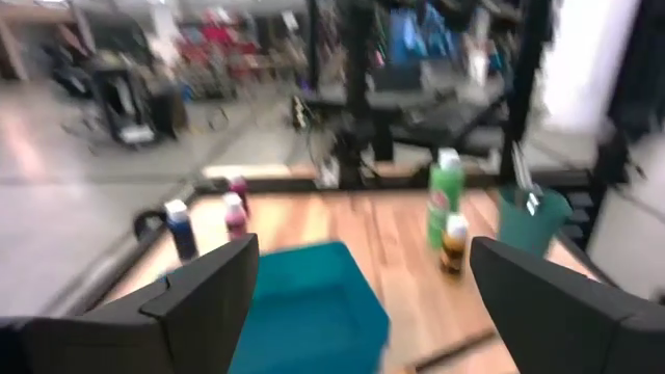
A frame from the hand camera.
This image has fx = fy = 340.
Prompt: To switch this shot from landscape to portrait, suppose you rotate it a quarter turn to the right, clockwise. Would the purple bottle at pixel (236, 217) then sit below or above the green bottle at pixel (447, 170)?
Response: above

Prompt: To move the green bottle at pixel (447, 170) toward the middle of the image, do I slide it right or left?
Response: left

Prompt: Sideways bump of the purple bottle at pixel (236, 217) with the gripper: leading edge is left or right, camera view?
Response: left

